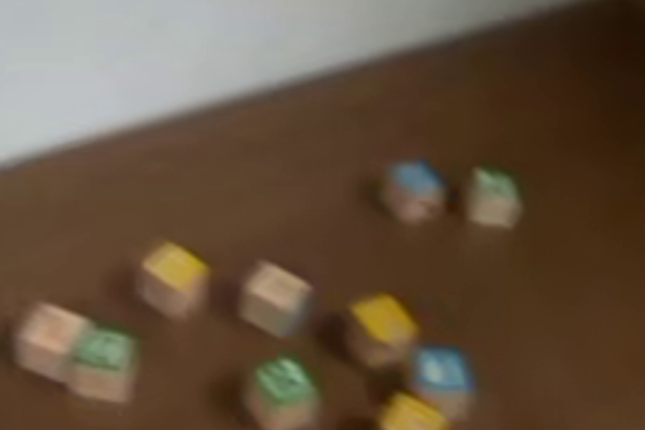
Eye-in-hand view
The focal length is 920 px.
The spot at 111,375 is 2.5 cm above the table.
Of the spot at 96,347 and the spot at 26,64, the spot at 26,64 is higher.
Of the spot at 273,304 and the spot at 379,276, the spot at 379,276 is lower.
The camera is 47.6 cm above the table.
